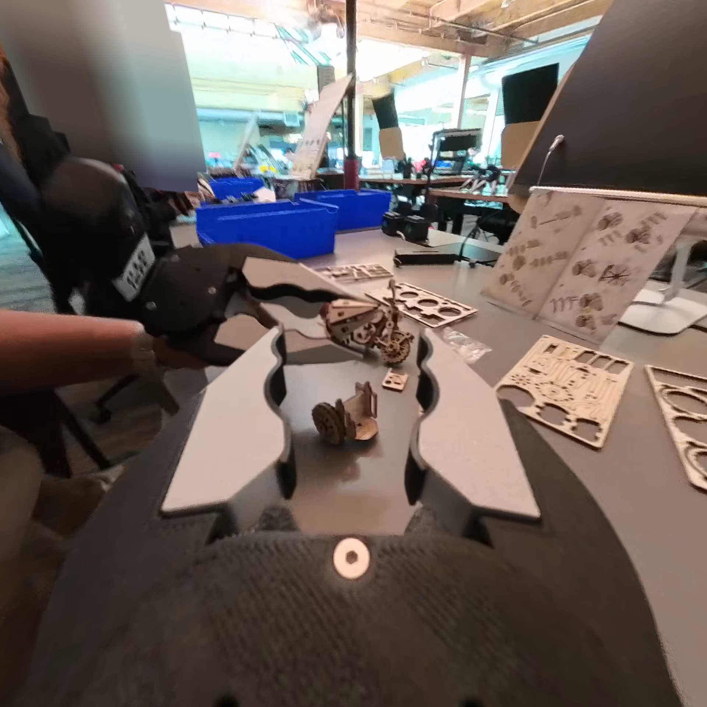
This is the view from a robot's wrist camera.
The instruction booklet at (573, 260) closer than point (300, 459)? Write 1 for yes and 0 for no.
0

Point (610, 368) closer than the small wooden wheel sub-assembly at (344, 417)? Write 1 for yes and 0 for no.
0

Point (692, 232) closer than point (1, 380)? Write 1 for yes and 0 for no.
0

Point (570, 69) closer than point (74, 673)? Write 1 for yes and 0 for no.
0

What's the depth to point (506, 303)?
Point (506, 303) sits 446 mm from the camera.

